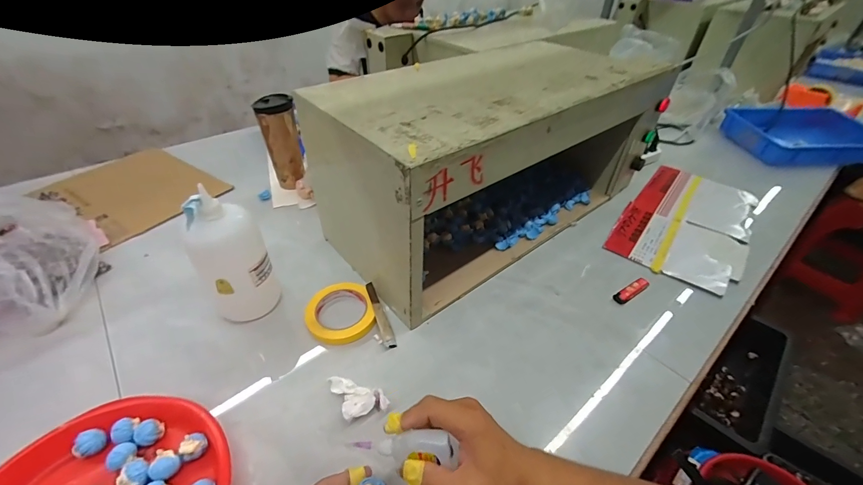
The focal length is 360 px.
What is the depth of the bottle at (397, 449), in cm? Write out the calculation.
Opposite edges: (349, 444), (459, 446)
Actual size across the line of sight ≈ 10.0 cm
Apparent size = √((459 - 349)² + (446 - 444)²) = 110 px
Distance = focal length · actual size / apparent size = 360 · 10.0 / 110 = 32.7 cm
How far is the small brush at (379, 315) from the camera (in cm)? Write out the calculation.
Opposite edges: (369, 282), (391, 348)
Actual size across the line of sight ≈ 10.8 cm
Apparent size = √((391 - 369)² + (348 - 282)²) = 70 px
Distance = focal length · actual size / apparent size = 360 · 10.8 / 70 = 55.5 cm
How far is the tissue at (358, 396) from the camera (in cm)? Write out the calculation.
Opposite edges: (342, 416), (389, 400)
Actual size across the line of sight ≈ 6.4 cm
Apparent size = √((389 - 342)² + (416 - 400)²) = 50 px
Distance = focal length · actual size / apparent size = 360 · 6.4 / 50 = 46.1 cm
